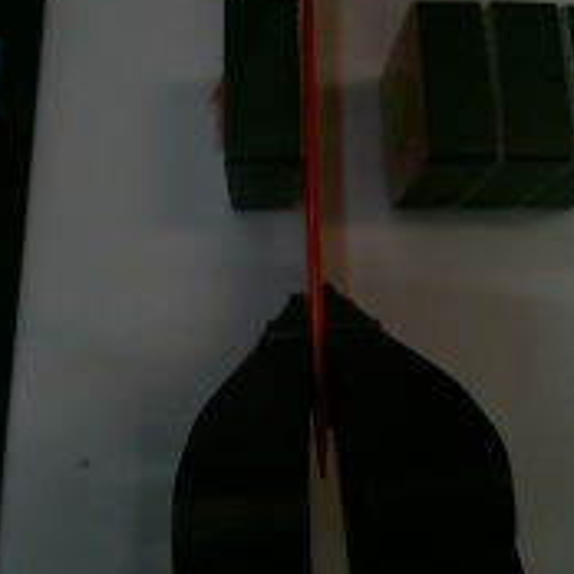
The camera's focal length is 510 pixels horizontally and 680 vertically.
farther of the single sushi block @ (262, 90) and the point at (512, 249) = the point at (512, 249)
farther of the white cutting board @ (143, 315) and the point at (529, 11) = the white cutting board @ (143, 315)
the point at (212, 285) camera depth = 15 cm
range to the point at (536, 301) = 15 cm
the point at (87, 242) range from camera = 15 cm
line length the white cutting board @ (143, 315) to the single sushi block @ (262, 90) = 6 cm
depth to the point at (84, 301) = 15 cm
